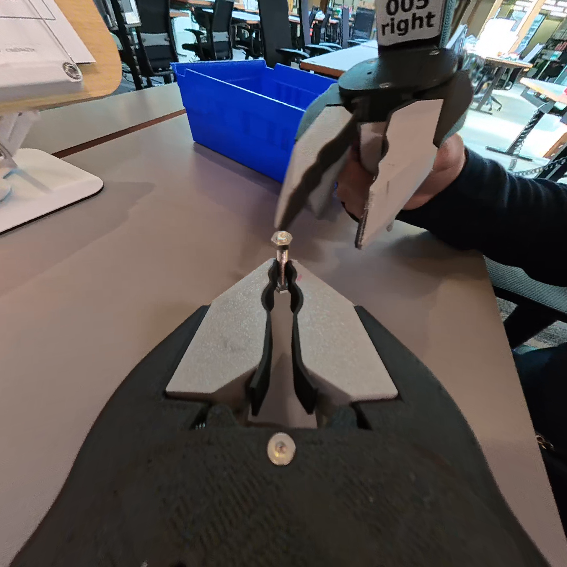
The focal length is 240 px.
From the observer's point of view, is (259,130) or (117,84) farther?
(259,130)

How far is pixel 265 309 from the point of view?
101 millimetres

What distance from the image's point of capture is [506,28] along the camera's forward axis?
435.9cm

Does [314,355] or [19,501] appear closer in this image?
[314,355]

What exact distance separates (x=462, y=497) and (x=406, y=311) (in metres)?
0.205

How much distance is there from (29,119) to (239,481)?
1.203ft

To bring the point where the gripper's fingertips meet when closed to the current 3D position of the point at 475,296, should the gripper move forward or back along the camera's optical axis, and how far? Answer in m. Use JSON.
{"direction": "forward", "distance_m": 0.101}

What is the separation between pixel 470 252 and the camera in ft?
0.995

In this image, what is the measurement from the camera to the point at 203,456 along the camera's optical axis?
0.159 feet

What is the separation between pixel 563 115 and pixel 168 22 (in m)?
3.649

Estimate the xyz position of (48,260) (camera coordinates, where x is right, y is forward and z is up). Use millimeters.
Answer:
(-215, 218, 21)

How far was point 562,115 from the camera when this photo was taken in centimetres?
203.7

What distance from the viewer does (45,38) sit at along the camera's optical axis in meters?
0.198

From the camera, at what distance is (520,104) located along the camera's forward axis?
14.995 ft

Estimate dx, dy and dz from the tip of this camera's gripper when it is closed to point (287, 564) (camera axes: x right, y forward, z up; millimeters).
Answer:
(1, -116, -58)

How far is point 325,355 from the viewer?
7.5 centimetres

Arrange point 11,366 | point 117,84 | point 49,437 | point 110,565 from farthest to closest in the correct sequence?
1. point 117,84
2. point 11,366
3. point 49,437
4. point 110,565

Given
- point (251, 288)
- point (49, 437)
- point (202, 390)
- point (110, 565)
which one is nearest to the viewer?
point (110, 565)

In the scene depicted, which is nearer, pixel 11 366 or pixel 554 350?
pixel 11 366

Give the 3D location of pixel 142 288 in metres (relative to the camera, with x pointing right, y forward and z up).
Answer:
(-0.125, 0.211, -0.004)

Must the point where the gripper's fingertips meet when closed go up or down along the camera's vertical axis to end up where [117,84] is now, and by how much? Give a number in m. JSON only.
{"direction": "up", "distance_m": 0.196}

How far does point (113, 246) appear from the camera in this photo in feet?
0.783

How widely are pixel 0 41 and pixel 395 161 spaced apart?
0.299 m

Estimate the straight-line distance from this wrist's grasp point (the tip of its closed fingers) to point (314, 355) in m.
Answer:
0.086

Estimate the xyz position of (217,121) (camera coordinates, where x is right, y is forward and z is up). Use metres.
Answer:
(-0.101, 0.361, 0.246)

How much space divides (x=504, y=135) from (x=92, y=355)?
536.6cm

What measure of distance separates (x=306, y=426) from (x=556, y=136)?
5.282 metres
